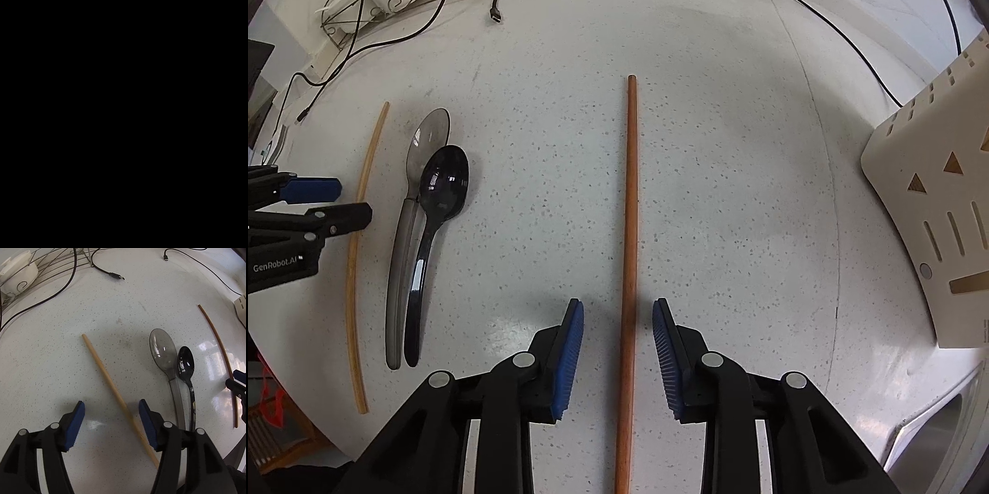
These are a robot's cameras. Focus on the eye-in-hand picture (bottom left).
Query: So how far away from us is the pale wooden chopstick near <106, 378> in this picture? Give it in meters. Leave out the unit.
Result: 0.128
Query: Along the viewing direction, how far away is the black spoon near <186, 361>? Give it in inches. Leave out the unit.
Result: 4.9
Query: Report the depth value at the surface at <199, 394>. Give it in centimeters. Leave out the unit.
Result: 13.4
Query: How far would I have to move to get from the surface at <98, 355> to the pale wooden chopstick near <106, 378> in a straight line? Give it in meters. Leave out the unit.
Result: 0.029
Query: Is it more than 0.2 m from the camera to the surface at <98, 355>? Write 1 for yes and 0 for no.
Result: 0
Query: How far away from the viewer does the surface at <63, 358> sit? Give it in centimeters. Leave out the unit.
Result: 12.8
